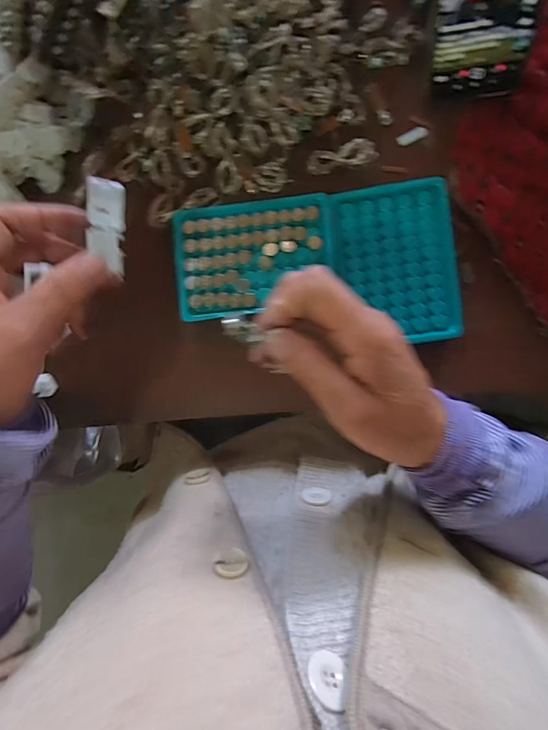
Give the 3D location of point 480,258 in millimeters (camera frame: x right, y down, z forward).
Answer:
(178, -91, 325)

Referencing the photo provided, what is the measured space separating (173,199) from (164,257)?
52 millimetres

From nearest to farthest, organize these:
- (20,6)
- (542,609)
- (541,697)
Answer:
1. (541,697)
2. (542,609)
3. (20,6)

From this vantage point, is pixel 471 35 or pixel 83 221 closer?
pixel 83 221

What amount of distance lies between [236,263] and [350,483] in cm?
21.3

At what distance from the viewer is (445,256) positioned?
0.312m

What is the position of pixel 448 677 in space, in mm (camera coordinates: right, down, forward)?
(83, 149, 181)

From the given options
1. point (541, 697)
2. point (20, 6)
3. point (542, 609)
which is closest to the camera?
point (541, 697)

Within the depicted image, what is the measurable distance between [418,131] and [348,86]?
71mm

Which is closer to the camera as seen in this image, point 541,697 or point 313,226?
point 541,697

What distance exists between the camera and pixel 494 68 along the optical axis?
1.011ft

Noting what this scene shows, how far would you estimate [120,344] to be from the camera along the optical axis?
1.131ft

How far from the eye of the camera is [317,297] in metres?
0.194

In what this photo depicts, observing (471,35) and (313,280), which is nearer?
(313,280)

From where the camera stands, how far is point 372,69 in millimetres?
325

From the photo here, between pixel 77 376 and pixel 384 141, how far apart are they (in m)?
0.346

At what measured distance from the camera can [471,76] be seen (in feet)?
1.025

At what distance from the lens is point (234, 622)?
0.206 metres

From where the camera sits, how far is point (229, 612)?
0.211 metres

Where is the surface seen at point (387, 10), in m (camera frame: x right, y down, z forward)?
(0.098, -0.308, 0.329)

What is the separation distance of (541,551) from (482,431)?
8.8 centimetres

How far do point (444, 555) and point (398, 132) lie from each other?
0.339 m

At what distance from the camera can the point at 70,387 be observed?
34.5 cm
